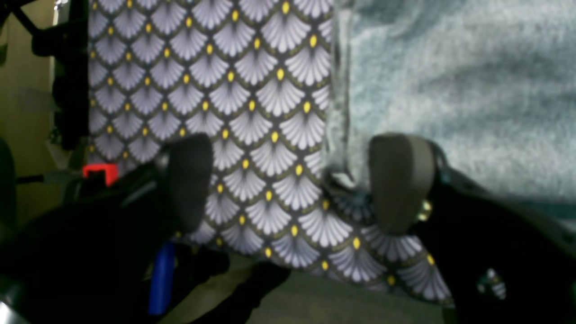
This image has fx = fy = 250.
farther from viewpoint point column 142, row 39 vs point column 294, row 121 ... Point column 142, row 39
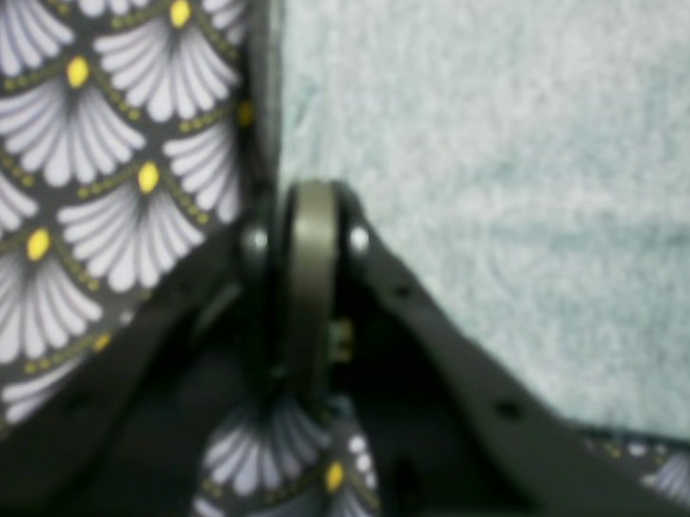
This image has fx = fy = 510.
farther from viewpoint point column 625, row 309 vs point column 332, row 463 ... Point column 625, row 309
